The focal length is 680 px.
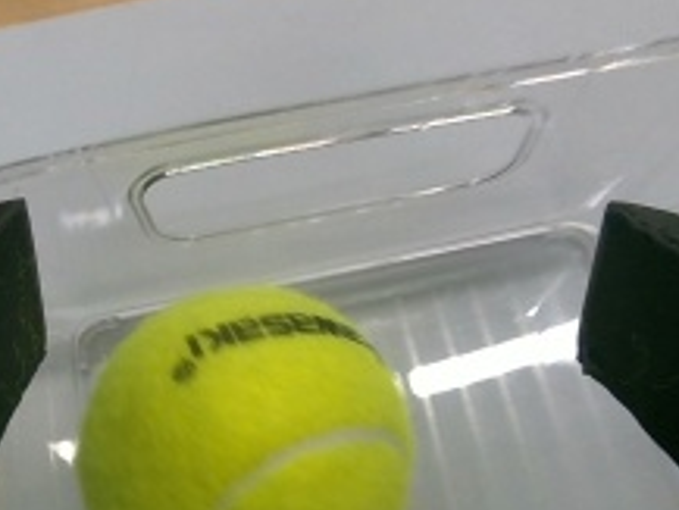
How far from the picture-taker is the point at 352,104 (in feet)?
0.438

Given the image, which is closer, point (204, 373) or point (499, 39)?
point (204, 373)

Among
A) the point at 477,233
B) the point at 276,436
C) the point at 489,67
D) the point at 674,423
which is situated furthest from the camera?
the point at 489,67

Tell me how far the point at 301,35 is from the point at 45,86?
87mm

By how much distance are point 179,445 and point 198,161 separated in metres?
0.055

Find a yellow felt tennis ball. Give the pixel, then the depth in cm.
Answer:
[248,452], 11.3 cm

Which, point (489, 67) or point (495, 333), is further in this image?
point (489, 67)

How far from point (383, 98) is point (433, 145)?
8.1 cm

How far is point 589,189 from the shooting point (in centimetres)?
20.7

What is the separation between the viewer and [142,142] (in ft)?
0.426

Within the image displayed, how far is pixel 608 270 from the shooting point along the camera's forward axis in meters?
0.098

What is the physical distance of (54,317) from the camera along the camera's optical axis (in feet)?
0.608

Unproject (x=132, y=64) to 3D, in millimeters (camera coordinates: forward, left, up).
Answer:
(223, 69, 63)

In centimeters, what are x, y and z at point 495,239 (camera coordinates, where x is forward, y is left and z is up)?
(20.1, -4.4, 0.4)

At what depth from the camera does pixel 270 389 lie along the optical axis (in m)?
0.117

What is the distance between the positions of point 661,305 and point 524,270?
0.108 meters

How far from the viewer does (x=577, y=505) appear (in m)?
0.171

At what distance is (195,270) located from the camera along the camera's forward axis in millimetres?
190
